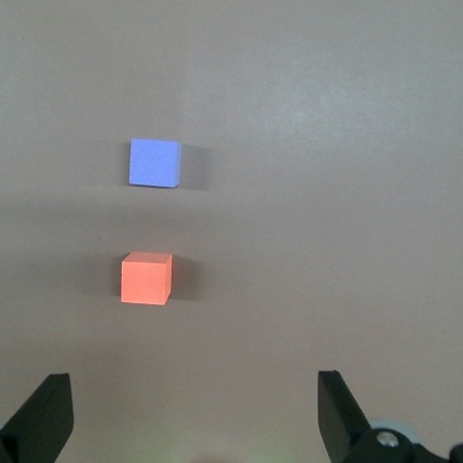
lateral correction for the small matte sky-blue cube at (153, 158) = left
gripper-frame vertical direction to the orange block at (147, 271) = down
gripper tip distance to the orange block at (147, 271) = 42.7 cm
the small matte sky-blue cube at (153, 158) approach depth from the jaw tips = 40.2 cm
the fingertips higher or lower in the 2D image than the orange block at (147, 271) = lower
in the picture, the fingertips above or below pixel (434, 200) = below
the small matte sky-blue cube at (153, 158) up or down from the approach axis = up
